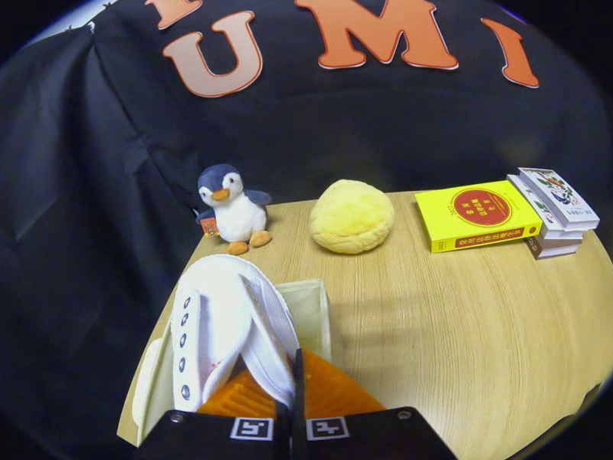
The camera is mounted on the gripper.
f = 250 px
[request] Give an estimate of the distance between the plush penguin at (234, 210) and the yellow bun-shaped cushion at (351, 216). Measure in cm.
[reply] approximately 25.1 centimetres
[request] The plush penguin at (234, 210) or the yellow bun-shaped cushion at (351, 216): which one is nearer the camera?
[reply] the yellow bun-shaped cushion
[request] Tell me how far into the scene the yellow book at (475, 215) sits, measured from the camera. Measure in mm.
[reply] approximately 433 millimetres
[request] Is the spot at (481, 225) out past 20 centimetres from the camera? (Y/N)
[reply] Y
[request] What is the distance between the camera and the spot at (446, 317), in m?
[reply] approximately 0.339 metres
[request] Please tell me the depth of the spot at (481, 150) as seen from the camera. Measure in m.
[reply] approximately 0.541 metres
